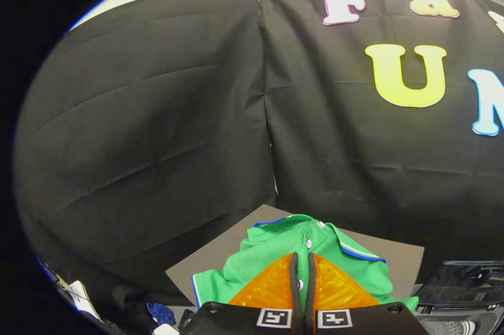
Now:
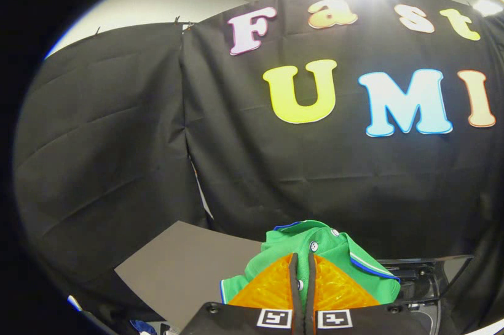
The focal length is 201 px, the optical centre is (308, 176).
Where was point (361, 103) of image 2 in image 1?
[469, 97]
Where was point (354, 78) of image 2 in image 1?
[463, 71]
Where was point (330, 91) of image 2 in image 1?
[440, 79]
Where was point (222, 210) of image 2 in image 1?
[295, 191]
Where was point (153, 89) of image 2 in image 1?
[227, 49]
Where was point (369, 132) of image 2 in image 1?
[475, 128]
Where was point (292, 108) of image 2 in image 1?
[397, 88]
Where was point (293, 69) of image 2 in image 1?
[400, 49]
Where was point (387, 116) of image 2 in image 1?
[494, 115]
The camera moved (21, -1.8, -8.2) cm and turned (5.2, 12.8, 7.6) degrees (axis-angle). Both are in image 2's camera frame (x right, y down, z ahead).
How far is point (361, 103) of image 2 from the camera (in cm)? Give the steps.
In image 1: (469, 97)
Lens distortion: too large to triangulate
Depth by eye: about 73.6 cm
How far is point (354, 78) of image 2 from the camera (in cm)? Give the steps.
In image 1: (463, 71)
Lens distortion: too large to triangulate
Depth by eye: about 70.8 cm
